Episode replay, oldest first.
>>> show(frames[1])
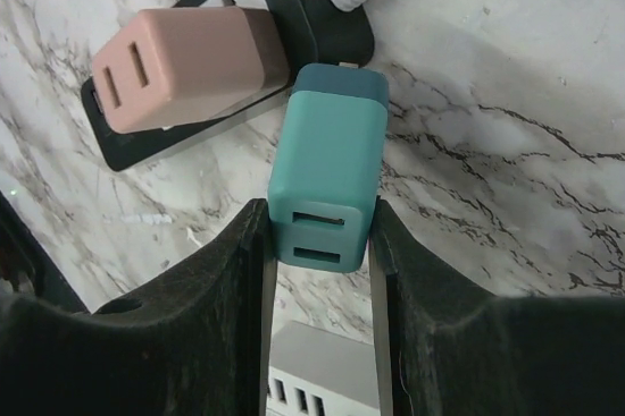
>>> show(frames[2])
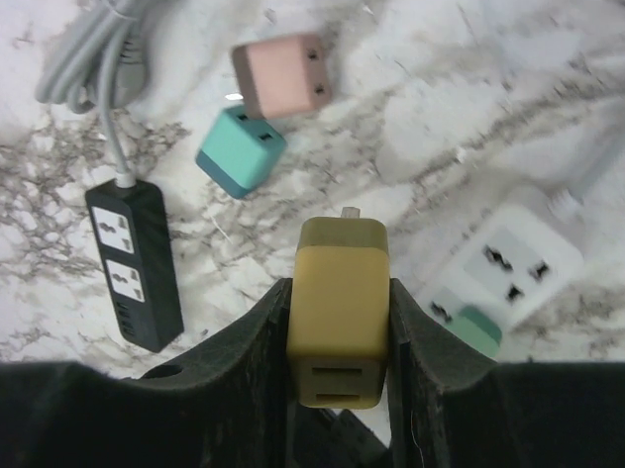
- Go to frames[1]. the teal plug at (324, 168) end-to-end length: 2.1 inches
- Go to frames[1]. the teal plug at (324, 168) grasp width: 1.0 inches
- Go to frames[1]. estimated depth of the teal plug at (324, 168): 4.7 inches
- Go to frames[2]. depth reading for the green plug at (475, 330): 10.2 inches
